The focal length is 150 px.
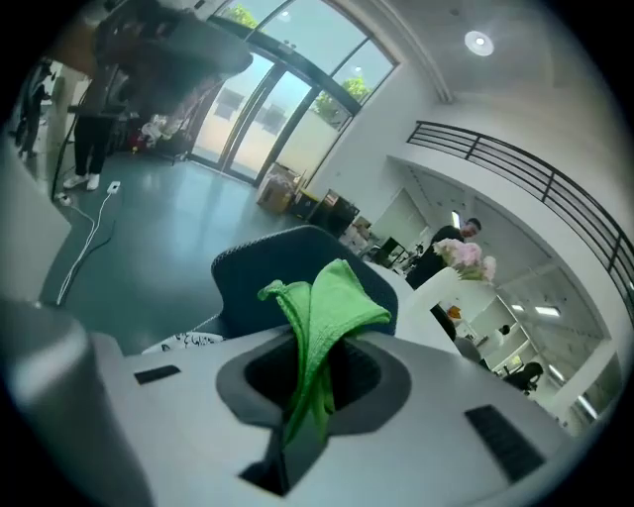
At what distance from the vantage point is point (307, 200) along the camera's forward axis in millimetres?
2770

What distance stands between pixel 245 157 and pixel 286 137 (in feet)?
2.874

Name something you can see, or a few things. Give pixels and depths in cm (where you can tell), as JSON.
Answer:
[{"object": "backrest", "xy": [267, 272]}, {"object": "cloth", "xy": [326, 312], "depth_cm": 9.6}]

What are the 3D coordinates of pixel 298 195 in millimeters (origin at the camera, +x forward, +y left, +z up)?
(2779, 354, 1081)

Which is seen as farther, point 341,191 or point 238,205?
point 341,191

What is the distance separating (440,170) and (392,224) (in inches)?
104.63

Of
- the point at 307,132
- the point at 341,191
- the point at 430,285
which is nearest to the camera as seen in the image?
the point at 430,285

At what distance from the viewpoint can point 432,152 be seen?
82.98 inches

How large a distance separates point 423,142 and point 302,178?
281.6 cm

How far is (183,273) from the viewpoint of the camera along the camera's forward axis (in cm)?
80.8

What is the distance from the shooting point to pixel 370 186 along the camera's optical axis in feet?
10.957

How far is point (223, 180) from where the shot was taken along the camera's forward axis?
7.119 ft

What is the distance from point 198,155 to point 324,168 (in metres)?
2.434

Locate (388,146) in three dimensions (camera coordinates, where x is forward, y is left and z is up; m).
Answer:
(2.754, -1.622, 2.372)

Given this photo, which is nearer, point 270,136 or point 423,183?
point 270,136

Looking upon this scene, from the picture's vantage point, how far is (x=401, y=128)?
2.518 metres

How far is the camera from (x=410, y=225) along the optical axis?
16.234ft

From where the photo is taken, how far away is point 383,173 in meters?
3.193
